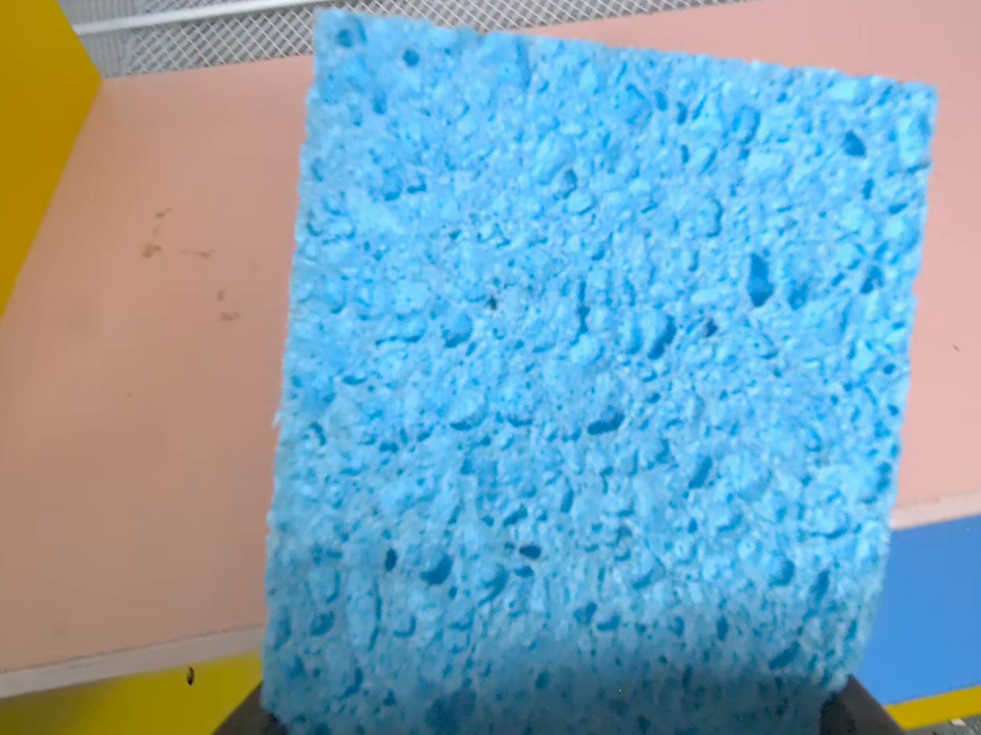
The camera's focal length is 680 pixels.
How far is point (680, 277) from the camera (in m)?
0.08
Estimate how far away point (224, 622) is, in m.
0.14
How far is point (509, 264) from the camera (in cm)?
7.8
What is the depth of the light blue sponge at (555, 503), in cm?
7.8
